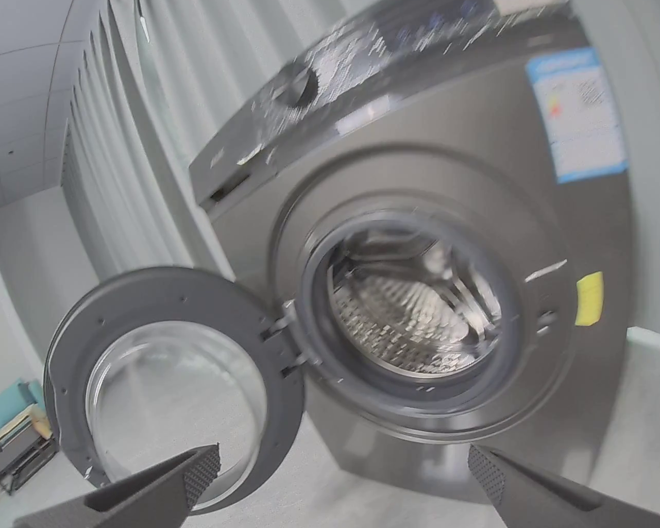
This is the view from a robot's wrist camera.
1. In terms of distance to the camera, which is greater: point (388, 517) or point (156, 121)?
Point (156, 121)
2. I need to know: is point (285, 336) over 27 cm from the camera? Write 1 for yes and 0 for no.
1
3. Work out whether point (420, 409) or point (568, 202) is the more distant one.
Point (420, 409)
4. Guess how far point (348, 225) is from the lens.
34.6 cm
